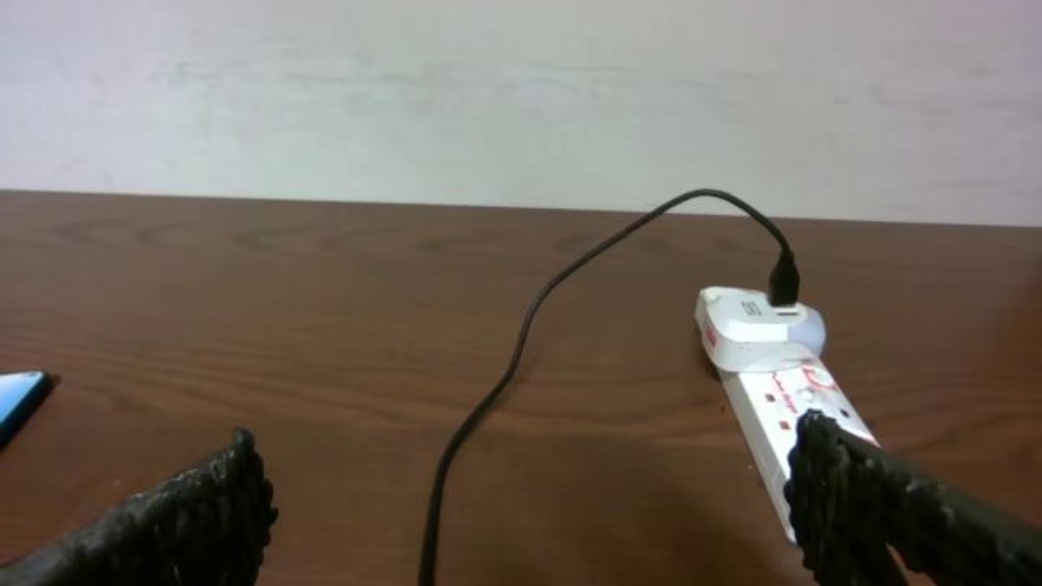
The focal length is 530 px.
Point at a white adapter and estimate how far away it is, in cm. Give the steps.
Position in the image: (761, 339)
Edges: (739, 419), (833, 378)
Apparent size = √((833 - 739)² + (419 - 378)²) = 103 px
Physical size ≈ 6.5 cm
Depth = focal length × physical size / apparent size = 530 × 6.5 / 103 = 33.4 cm
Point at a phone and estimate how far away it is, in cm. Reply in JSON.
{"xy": [26, 388], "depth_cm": 33.6}
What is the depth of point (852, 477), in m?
0.08
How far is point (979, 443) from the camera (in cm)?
31.8
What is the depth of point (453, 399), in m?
0.35
